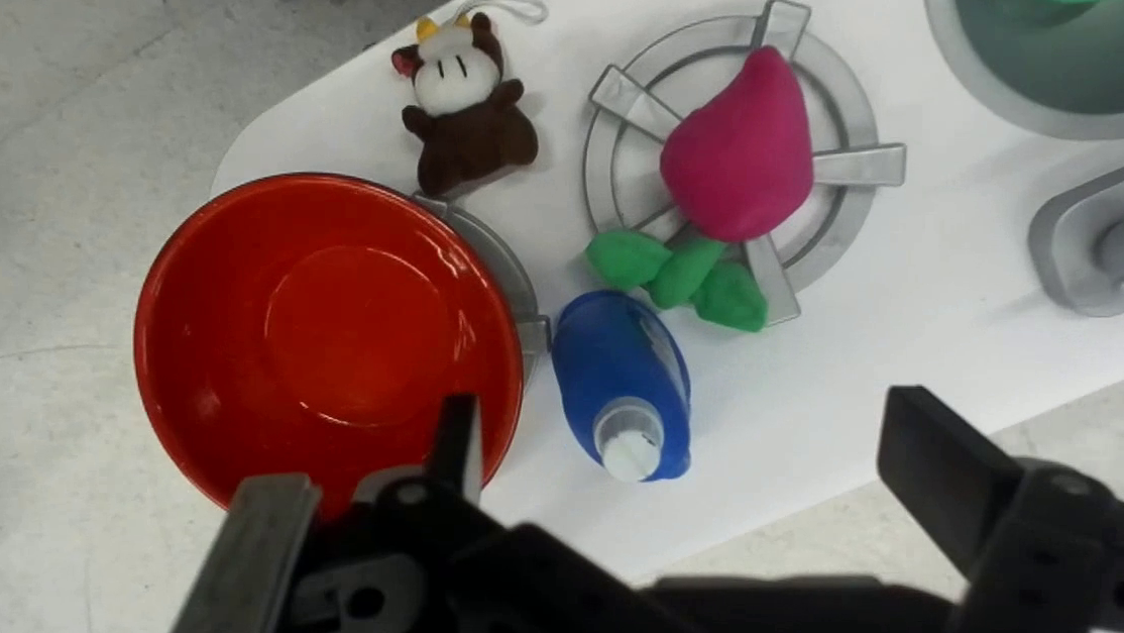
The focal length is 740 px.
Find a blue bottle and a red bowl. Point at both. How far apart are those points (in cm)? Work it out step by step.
Blue bottle: at (616, 363), depth ≈ 28.7 cm
Red bowl: at (329, 329), depth ≈ 35.5 cm
Difference in the image plane ≈ 13.3 cm
Depth difference = 35.5 − 28.7 = 6.8 cm
Total distance = √(difference in the image plane² + depth difference²) = √(13.3² + 6.8²) = 14.9 cm
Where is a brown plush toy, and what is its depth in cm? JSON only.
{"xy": [470, 127], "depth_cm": 32.0}
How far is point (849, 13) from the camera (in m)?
0.326
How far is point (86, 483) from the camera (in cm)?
96.4
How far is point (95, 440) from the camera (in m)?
0.944
